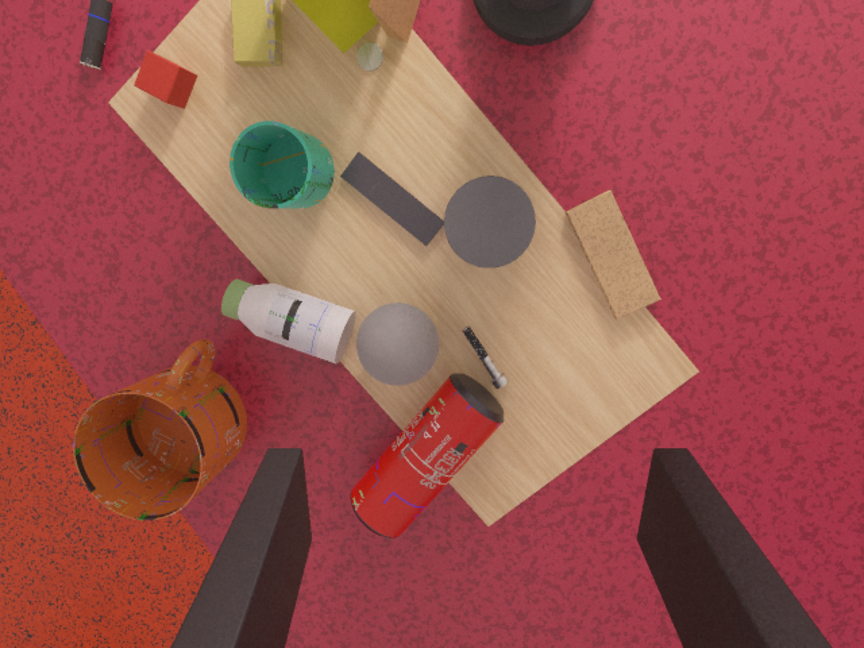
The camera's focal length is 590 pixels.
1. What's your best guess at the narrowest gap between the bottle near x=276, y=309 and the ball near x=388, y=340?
Roughly 0.010 metres.
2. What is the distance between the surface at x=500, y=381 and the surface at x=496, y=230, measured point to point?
Roughly 0.138 metres.
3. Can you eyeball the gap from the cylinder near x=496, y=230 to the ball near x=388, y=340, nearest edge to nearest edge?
Roughly 0.054 metres.
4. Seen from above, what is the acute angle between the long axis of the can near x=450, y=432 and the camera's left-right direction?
Roughly 51°.
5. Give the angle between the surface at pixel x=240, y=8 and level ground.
Roughly 0°.
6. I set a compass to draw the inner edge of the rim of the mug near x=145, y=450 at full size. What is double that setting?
Roughly 0.097 metres.
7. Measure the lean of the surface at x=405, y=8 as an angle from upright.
Roughly 14°.
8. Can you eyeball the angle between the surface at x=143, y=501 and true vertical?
Roughly 1°.
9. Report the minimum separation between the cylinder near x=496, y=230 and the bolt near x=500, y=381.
Roughly 0.053 metres.
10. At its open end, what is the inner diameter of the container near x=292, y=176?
Roughly 0.053 metres.
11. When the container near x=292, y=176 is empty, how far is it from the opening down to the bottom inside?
Roughly 0.053 metres.
